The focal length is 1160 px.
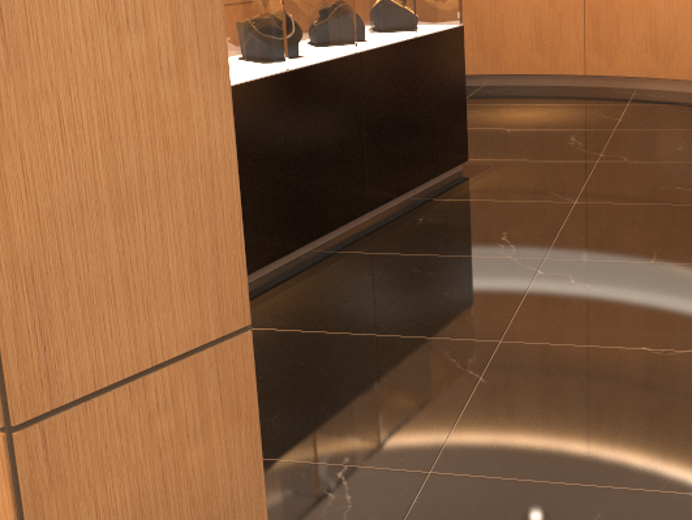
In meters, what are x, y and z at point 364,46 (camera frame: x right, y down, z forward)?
(0.09, -1.04, 5.57)

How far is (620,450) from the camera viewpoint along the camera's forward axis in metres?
3.24

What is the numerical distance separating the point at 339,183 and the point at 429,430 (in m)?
2.21

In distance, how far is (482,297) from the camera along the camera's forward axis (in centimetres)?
457

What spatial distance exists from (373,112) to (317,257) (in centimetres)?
88

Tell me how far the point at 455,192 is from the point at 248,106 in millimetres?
1835

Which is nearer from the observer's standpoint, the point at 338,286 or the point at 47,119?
the point at 47,119

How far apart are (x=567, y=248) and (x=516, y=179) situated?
1.40m

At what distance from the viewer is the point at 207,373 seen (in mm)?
1620

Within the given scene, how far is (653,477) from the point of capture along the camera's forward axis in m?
3.08

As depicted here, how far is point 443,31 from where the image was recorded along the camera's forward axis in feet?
20.8

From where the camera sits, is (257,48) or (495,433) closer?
(495,433)

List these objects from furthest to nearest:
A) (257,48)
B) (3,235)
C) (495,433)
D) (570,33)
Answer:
(570,33) → (257,48) → (495,433) → (3,235)

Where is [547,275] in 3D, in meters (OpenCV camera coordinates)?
(0.84, 0.07, 4.78)

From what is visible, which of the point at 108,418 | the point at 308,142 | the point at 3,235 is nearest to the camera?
the point at 3,235

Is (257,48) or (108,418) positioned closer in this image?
(108,418)

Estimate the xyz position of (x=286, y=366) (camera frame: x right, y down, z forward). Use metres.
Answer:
(-0.20, 0.37, 4.02)

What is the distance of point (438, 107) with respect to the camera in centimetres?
636

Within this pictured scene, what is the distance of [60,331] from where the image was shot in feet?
4.66

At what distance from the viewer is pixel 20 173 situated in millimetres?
1343

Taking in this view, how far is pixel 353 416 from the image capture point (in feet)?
11.8

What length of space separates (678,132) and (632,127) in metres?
0.36

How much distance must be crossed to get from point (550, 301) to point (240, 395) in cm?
295
